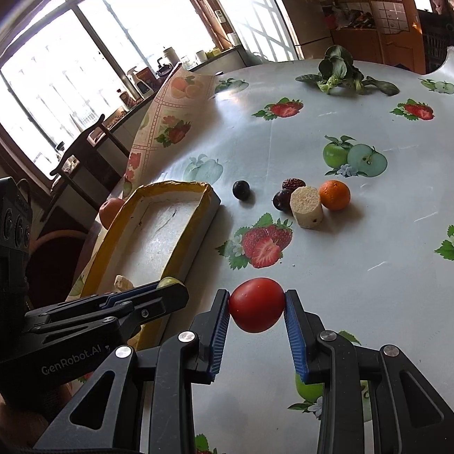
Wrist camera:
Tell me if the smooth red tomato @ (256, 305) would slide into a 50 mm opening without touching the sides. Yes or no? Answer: yes
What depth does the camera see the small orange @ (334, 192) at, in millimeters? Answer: Roughly 218 mm.
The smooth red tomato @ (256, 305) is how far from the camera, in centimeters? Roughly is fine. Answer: Roughly 11 cm from the viewpoint.
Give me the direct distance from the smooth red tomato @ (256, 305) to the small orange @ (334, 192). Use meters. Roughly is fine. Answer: About 0.16 m apart.
